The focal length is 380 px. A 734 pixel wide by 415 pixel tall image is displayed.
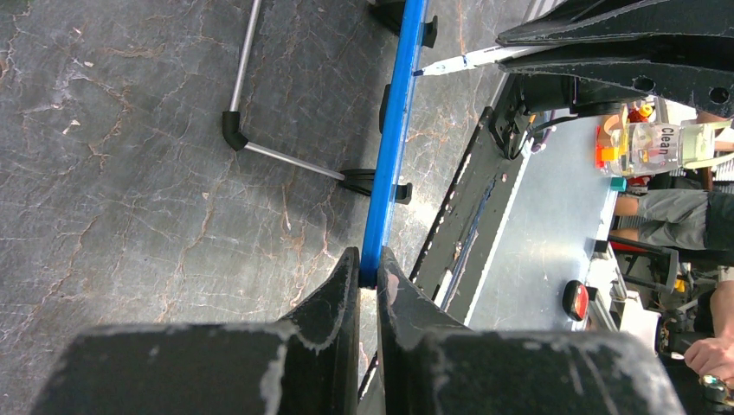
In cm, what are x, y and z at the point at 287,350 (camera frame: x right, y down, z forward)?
(-0.8, 1.3, 3.5)

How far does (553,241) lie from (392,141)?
61.4 centimetres

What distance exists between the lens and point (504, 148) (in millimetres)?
494

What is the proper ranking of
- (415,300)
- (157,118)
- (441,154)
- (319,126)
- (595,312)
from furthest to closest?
(595,312), (441,154), (319,126), (157,118), (415,300)

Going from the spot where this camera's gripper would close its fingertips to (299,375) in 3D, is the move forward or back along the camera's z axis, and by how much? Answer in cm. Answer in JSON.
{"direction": "back", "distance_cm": 10.9}

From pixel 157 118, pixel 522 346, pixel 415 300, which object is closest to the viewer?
pixel 522 346

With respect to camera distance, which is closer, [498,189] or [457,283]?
[457,283]

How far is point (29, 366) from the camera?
0.596ft

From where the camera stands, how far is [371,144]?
1.097 feet

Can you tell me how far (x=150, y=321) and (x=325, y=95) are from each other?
0.197 m

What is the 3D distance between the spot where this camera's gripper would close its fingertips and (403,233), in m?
0.224

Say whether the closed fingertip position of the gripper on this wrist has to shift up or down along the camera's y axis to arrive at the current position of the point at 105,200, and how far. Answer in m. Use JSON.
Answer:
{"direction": "up", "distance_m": 0.023}

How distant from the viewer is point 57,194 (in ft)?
0.608

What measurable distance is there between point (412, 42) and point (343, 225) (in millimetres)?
212

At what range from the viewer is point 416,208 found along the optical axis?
38.1 centimetres

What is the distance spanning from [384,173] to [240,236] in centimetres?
17.0

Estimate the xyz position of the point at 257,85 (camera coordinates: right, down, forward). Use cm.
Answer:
(-7.9, -8.5, 25.6)

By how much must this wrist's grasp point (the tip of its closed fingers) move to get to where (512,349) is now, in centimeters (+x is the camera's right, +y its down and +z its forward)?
(1.5, -0.6, -11.6)

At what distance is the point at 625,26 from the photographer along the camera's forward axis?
0.605 ft

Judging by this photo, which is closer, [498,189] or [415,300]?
[415,300]

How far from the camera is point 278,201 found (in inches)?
10.70

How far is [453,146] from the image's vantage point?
421mm

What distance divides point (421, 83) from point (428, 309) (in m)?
0.330

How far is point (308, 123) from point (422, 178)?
146mm

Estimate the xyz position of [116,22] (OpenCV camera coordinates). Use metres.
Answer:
(-0.137, -0.100, 0.198)

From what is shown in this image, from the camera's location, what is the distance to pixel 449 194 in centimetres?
42.4
